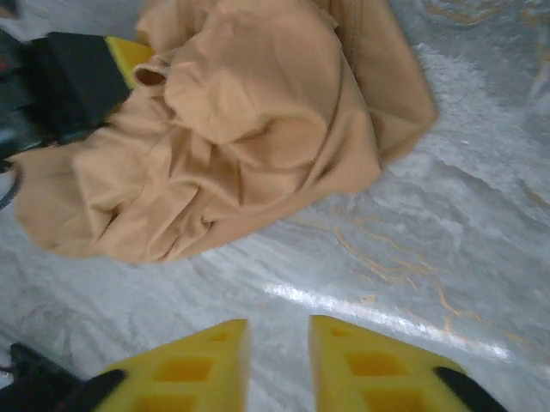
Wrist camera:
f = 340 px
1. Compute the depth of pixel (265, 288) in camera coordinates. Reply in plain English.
In camera coordinates, pixel (265, 288) has a depth of 25.6 centimetres.
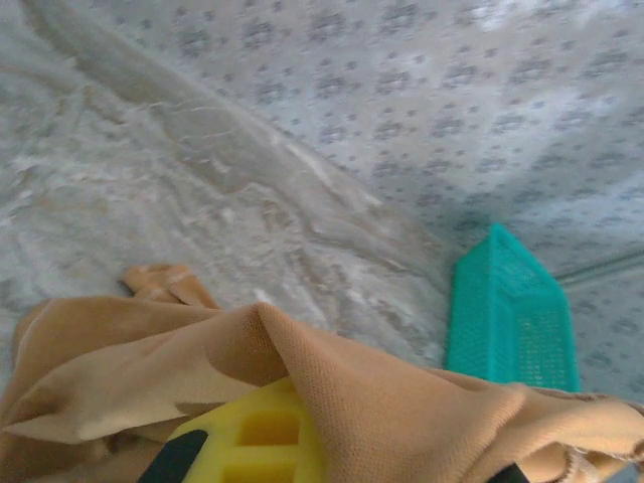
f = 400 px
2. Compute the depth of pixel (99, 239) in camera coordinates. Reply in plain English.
In camera coordinates, pixel (99, 239) has a depth of 38.0 centimetres.
